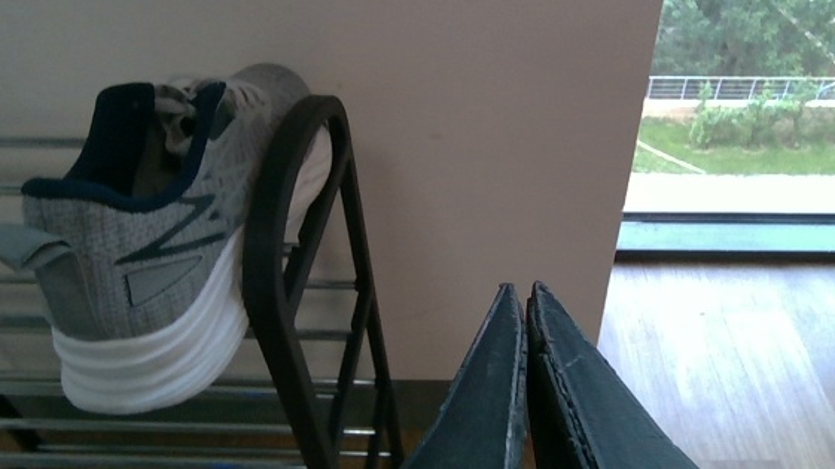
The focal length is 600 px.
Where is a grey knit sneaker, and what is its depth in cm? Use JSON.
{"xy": [151, 204], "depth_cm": 25.2}
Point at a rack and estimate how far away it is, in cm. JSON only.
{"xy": [316, 450], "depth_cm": 39.1}
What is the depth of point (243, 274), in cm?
30.2
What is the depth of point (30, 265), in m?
0.21
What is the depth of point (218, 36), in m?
0.45
